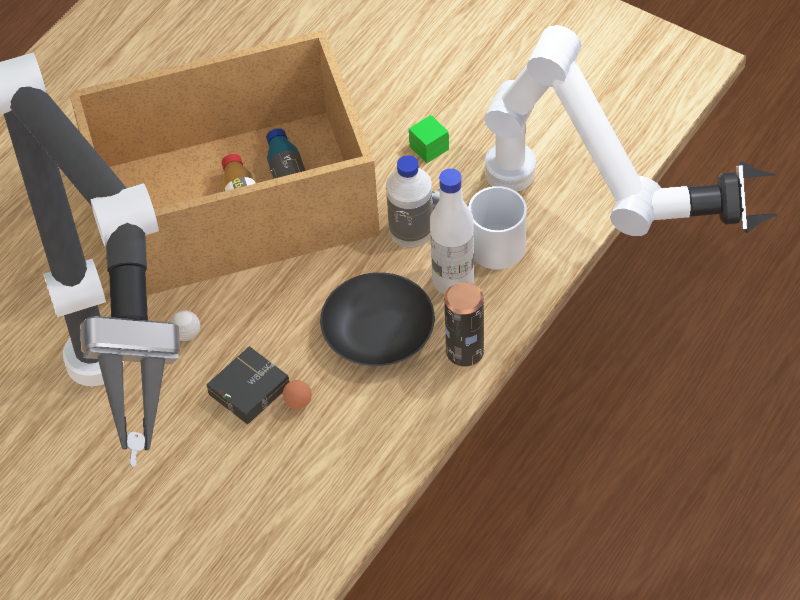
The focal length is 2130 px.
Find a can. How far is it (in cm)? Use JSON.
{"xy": [464, 324], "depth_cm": 286.1}
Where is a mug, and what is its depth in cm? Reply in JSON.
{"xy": [498, 227], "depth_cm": 308.3}
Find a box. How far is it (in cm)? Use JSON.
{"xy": [248, 385], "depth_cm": 291.2}
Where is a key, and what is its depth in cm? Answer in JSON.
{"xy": [135, 445], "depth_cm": 248.0}
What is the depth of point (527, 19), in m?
3.325
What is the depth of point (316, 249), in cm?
307.1
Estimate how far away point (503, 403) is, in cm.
389.0
